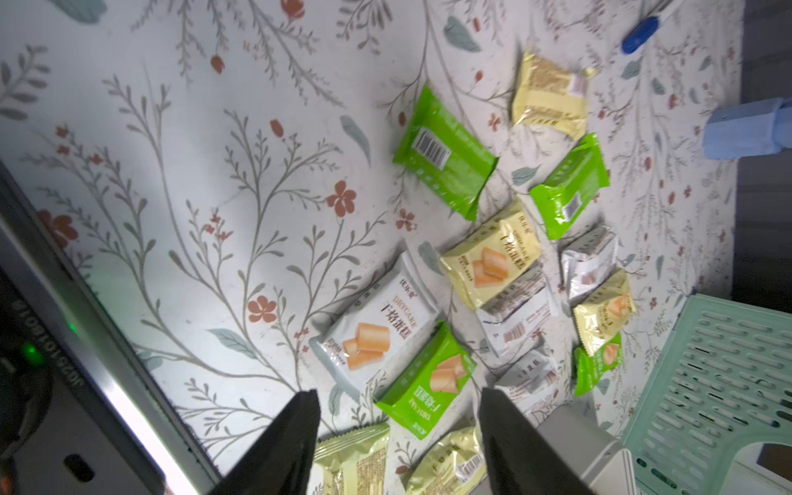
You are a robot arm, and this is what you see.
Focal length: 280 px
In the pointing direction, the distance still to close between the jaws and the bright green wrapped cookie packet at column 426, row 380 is 7.9 centimeters.
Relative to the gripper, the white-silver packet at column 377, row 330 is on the left.
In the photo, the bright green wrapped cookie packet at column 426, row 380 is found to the right of the gripper.
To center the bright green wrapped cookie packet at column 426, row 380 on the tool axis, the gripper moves 2.3 centimeters right and 8.7 centimeters down.
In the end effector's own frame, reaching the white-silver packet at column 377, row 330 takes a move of 1.2 centimeters left, 4.0 centimeters down and 7.8 centimeters forward.
